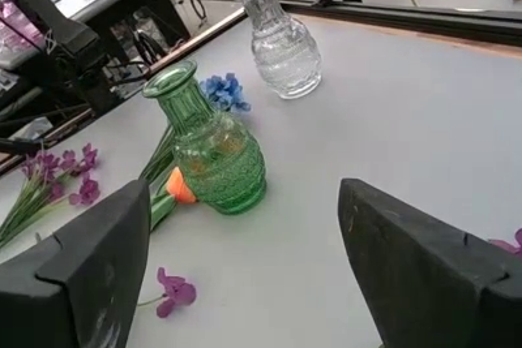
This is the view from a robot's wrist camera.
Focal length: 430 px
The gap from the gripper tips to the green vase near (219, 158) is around 0.23 meters.
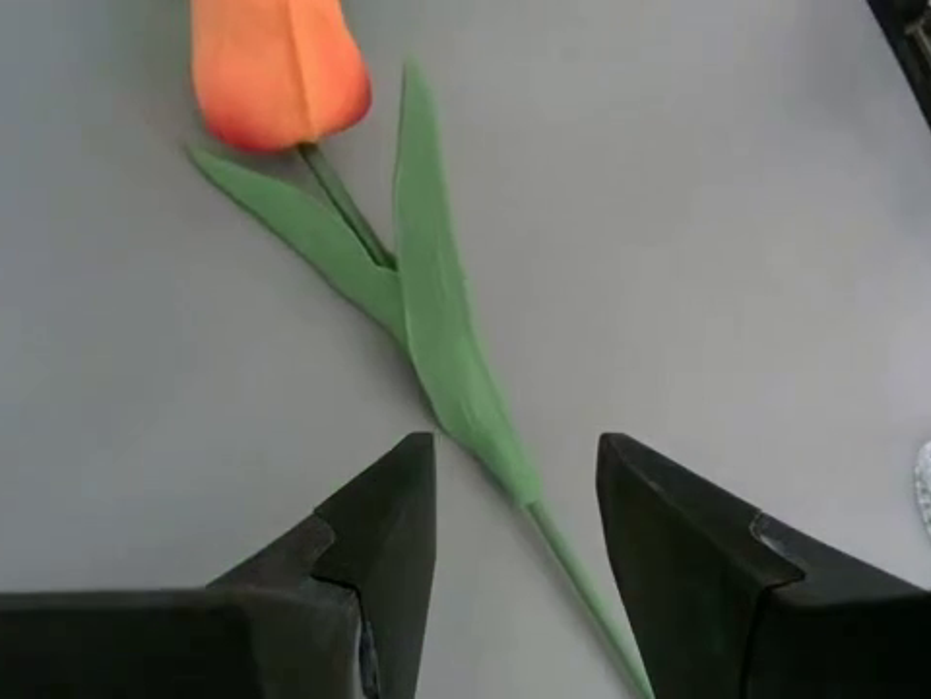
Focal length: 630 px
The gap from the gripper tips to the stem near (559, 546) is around 0.07 meters.
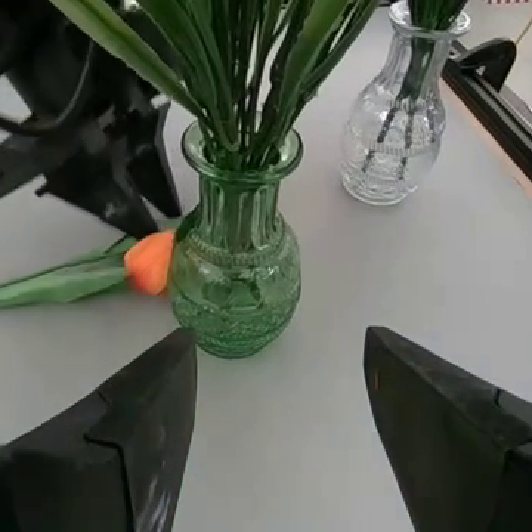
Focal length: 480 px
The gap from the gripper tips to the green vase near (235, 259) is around 0.12 meters.
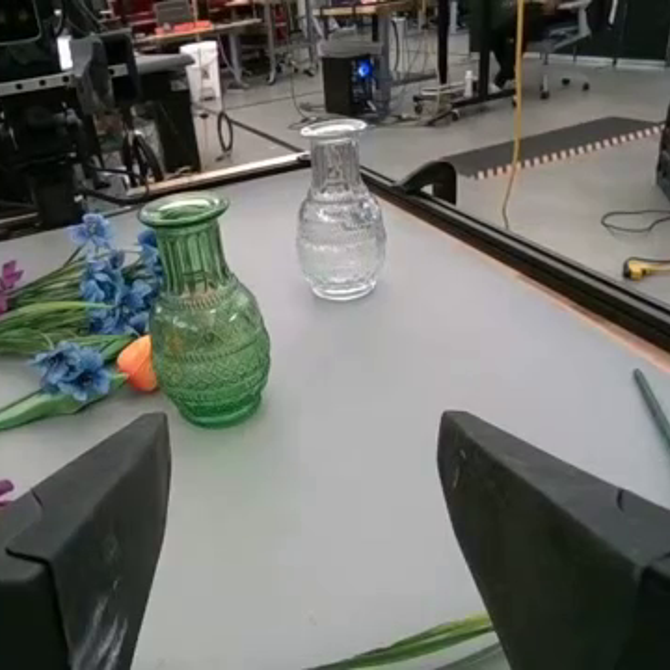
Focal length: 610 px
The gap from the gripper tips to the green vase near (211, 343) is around 0.23 meters.
